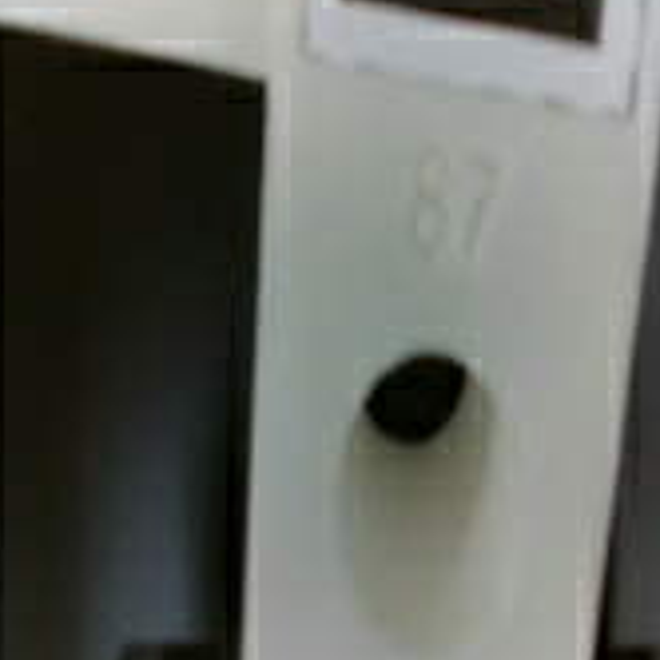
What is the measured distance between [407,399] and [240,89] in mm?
31

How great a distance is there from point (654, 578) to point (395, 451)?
39 mm

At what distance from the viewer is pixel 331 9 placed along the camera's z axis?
0.049 m

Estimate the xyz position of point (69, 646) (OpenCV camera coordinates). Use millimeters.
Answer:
(-37, 25, 92)

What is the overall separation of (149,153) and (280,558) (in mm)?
41

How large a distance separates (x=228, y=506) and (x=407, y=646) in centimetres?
4.0

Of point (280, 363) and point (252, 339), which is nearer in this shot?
point (280, 363)

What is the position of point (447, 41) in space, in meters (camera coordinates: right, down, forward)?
(0.009, -0.013, 0.048)

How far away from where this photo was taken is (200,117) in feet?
0.263

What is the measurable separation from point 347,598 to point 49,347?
0.052 m

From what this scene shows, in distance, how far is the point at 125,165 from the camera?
8.2cm

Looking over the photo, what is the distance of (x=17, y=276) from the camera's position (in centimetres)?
8.4

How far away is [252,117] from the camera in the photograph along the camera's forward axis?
0.080 meters

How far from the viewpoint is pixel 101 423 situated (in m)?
0.087

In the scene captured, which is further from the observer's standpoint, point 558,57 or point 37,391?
point 37,391

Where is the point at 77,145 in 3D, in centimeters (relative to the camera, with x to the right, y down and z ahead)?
(-3.2, -1.3, 8.2)

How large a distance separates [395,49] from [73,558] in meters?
0.065

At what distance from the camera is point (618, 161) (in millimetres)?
48

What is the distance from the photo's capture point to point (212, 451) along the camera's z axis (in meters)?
0.086

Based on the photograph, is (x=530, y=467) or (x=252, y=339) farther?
(x=252, y=339)

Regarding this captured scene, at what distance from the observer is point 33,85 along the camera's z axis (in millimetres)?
81
